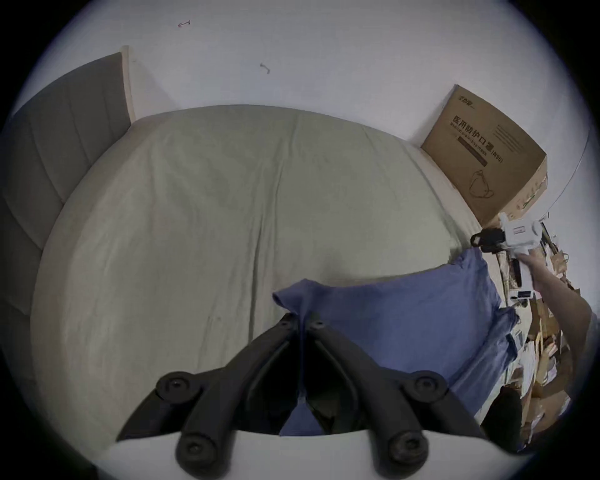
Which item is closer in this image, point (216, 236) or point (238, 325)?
point (238, 325)

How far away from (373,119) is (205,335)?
99.5 centimetres

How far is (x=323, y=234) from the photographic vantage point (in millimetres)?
273

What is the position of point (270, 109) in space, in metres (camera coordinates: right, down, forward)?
(-0.116, -0.516, 0.568)

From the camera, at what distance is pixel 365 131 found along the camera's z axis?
2.101 feet

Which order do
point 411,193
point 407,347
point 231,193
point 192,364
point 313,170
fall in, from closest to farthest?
point 192,364, point 407,347, point 231,193, point 313,170, point 411,193

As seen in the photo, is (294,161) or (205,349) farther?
(294,161)

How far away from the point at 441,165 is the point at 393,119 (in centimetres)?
36.0

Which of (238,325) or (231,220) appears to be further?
(231,220)

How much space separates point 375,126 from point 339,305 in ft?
2.944

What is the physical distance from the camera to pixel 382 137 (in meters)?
0.665

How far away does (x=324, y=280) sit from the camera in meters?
0.231

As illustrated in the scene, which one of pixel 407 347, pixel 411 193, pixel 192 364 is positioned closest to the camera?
pixel 192 364

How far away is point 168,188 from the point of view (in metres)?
0.259

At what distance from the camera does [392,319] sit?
215 millimetres

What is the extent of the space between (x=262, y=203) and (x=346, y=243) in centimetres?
14.8

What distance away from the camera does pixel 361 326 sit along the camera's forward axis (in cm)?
20.2

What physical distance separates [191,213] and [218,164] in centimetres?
13.7

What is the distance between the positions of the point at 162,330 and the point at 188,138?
1.506ft

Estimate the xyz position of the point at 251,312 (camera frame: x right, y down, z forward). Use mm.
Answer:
(-56, 82, 189)

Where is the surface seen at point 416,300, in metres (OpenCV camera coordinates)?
(0.189, 0.097, 0.240)

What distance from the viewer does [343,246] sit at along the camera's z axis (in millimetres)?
269

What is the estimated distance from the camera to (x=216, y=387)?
4.2 cm
